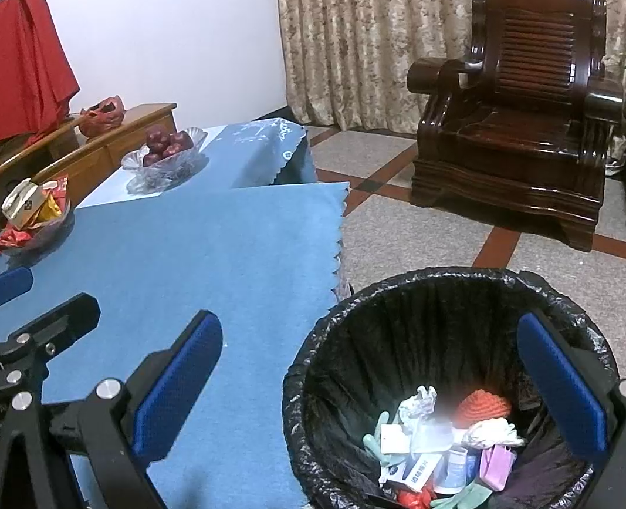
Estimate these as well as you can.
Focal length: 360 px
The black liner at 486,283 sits 0.40 m from the camera.
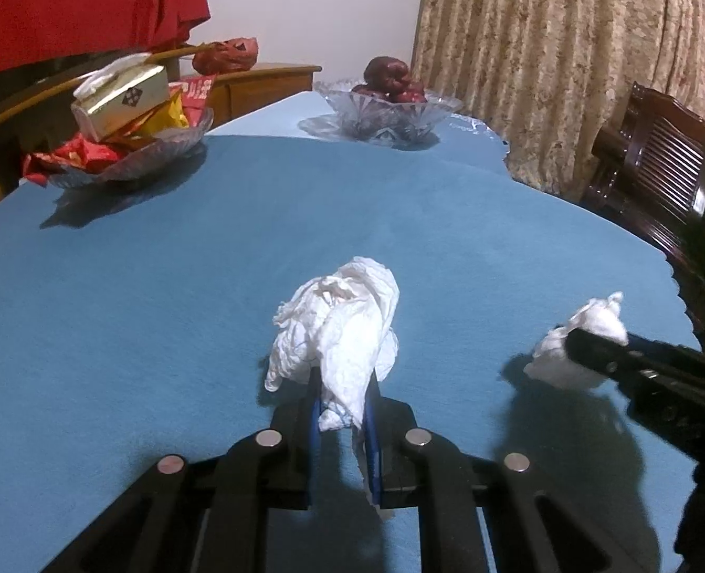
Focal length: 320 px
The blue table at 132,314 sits 0.20 m from the camera.
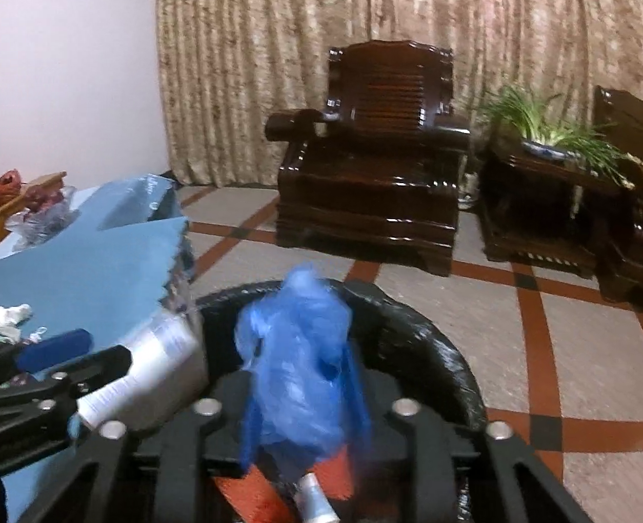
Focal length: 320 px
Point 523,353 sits 0.83 m from the camera.
